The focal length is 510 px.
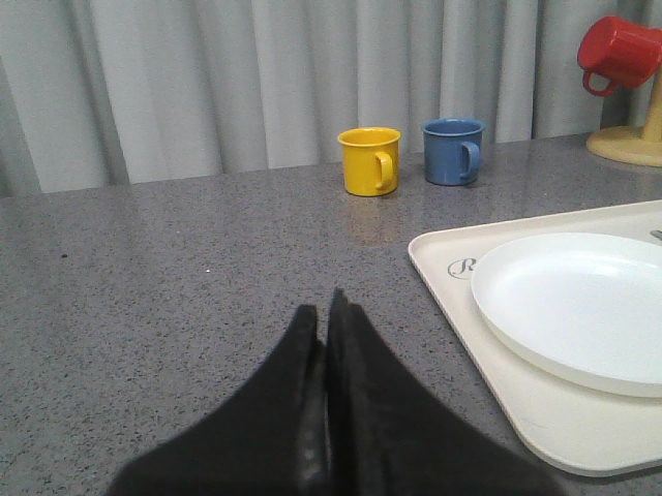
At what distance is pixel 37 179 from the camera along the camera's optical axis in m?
0.721

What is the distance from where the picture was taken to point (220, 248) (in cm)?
52.6

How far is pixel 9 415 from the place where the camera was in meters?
0.331

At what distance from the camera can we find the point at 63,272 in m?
0.503

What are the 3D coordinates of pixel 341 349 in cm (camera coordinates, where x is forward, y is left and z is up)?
(10.0, -0.2, -2.5)

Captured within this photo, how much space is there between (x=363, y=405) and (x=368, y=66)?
683mm

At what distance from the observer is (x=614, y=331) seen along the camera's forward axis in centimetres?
35.9

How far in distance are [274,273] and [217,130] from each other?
33.4 centimetres

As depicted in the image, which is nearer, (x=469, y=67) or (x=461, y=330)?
(x=461, y=330)

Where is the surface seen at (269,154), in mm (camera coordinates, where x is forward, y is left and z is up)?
(743, 92, 104)

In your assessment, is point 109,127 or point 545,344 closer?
point 545,344

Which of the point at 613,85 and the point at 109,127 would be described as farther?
the point at 109,127

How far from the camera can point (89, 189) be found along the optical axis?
2.369 feet

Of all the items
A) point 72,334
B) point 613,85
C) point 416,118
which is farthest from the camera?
point 416,118

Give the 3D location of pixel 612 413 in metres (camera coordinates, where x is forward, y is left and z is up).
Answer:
(0.295, -0.162, -0.109)

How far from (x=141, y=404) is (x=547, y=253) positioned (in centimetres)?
34.6

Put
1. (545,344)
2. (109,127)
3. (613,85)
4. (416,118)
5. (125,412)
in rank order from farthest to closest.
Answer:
(416,118) → (109,127) → (613,85) → (545,344) → (125,412)

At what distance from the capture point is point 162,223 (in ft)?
1.952

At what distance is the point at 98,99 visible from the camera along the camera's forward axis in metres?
0.691

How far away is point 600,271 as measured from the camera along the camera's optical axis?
0.428 meters

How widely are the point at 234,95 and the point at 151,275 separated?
325 mm

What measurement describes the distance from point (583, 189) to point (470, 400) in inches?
15.19

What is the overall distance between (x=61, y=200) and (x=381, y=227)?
441mm
